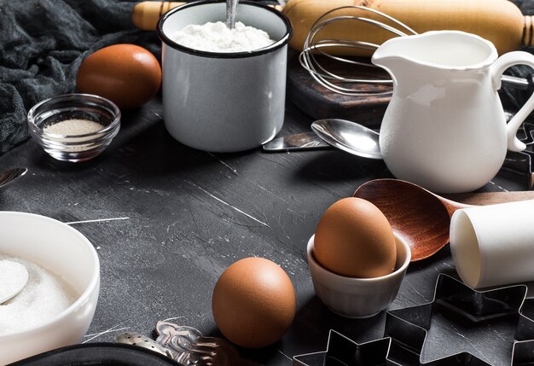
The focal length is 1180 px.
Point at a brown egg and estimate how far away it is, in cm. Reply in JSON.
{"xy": [253, 303], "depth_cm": 68.8}
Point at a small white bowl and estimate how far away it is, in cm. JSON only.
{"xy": [358, 287], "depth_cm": 71.0}
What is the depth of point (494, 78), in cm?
80.1
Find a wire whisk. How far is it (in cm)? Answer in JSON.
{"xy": [325, 44], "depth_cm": 95.7}
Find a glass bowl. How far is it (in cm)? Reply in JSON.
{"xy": [75, 124], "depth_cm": 88.0}
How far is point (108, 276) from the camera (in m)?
0.755
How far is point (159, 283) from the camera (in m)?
0.750
